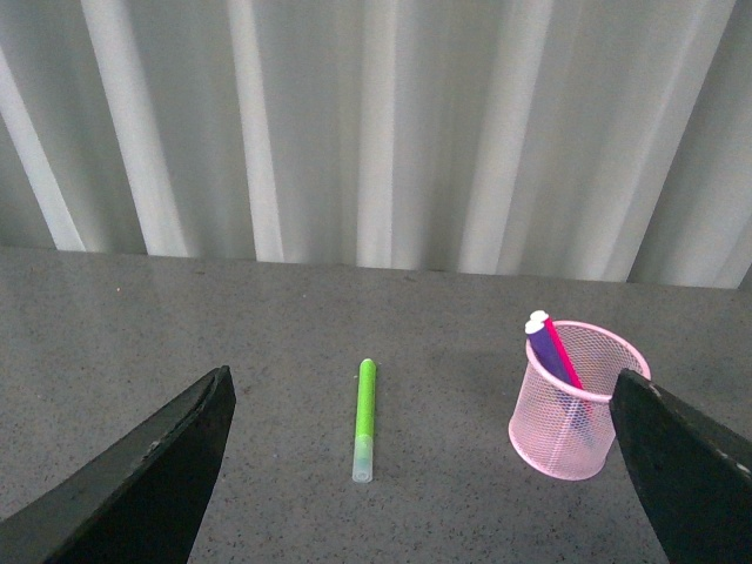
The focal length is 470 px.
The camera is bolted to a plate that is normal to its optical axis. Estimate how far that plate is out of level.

Roughly 60°.

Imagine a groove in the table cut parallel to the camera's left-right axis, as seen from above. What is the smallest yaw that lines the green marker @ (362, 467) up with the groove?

Roughly 90°.

